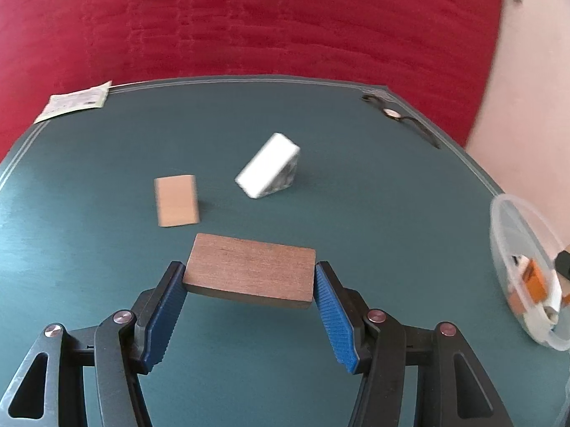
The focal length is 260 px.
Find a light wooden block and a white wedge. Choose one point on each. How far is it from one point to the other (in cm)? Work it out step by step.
Light wooden block: pixel (176, 200), depth ~ 19.7 cm
White wedge: pixel (268, 165), depth ~ 22.6 cm
Gap across the image ~ 7.9 cm
Depth gap = 22.6 - 19.7 = 2.9 cm
Distance = sqrt(gap across the image**2 + depth gap**2) = sqrt(7.9**2 + 2.9**2) = 8.4 cm
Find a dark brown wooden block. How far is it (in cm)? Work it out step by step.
Pixel: (250, 270)
Edges: (187, 262), (313, 280)
Span in the image = sqrt((313 - 187)**2 + (280 - 262)**2) = 127 px
Actual span ~ 5.9 cm
Depth = focal length * actual span / span in the image = 260 * 5.9 / 127 = 12.1 cm
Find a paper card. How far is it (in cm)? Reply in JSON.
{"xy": [73, 104], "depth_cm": 35.7}
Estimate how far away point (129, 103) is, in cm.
36.4
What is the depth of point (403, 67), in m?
0.515
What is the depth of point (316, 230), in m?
0.206
